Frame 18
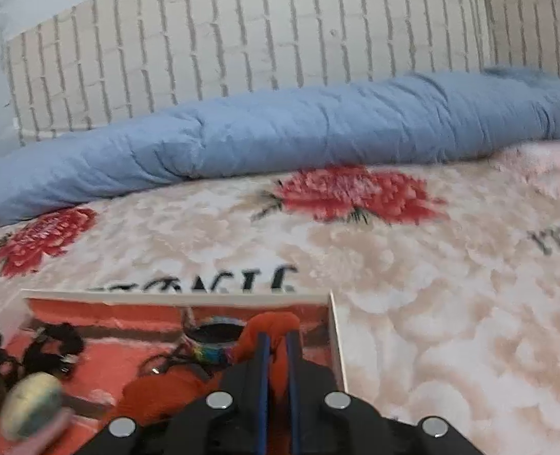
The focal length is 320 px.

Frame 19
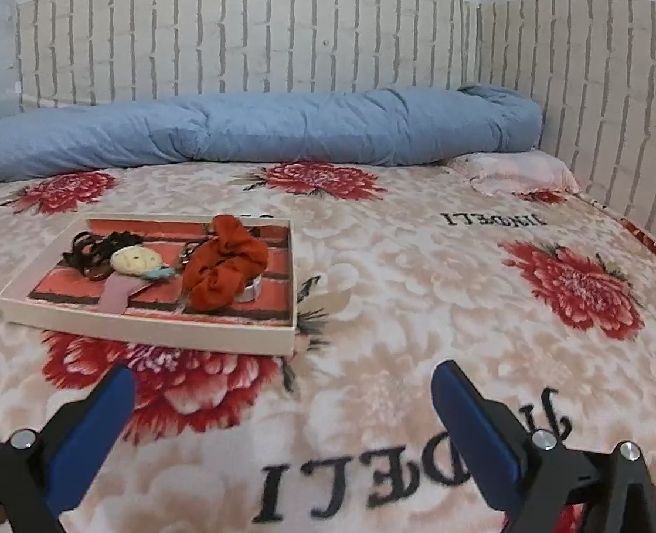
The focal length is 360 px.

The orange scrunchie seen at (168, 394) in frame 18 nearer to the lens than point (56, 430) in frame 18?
Yes
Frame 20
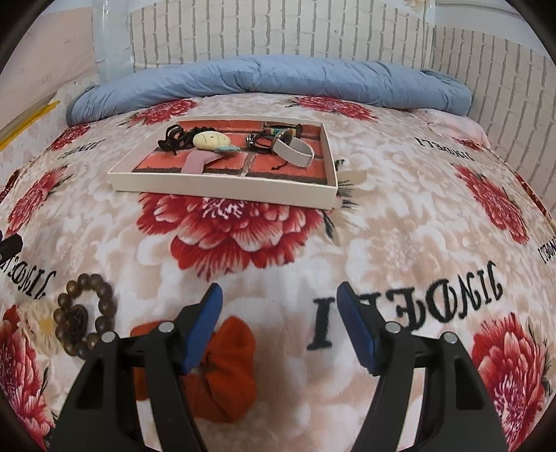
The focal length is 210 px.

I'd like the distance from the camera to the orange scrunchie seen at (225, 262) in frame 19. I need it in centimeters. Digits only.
35.4
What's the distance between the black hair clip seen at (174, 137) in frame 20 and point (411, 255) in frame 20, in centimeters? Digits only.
40.8
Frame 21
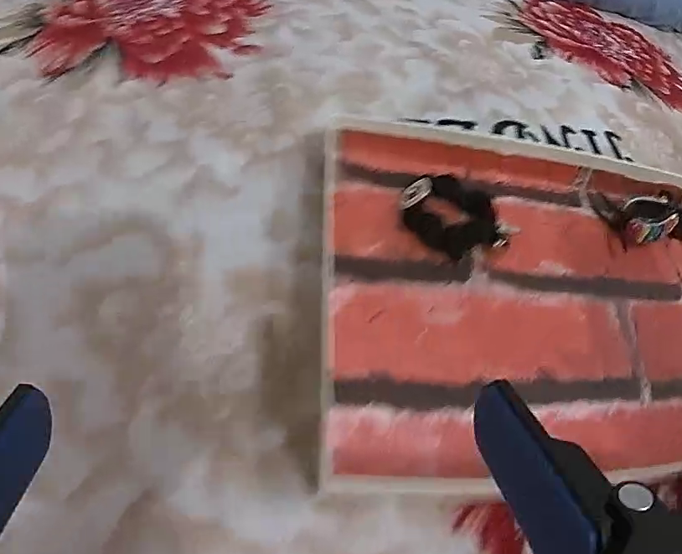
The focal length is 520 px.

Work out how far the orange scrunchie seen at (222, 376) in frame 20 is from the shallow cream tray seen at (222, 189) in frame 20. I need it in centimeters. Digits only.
19.8
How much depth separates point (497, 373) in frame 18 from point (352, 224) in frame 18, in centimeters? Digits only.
21.3
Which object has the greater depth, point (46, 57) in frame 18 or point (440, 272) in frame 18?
point (46, 57) in frame 18
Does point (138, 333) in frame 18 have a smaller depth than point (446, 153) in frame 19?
Yes
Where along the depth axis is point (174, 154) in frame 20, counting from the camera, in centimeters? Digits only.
33.3
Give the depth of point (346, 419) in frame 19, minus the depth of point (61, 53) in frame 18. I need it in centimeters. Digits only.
-51.4
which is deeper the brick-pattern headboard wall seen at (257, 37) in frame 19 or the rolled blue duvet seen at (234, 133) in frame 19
brick-pattern headboard wall
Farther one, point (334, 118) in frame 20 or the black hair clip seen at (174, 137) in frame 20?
point (334, 118) in frame 20
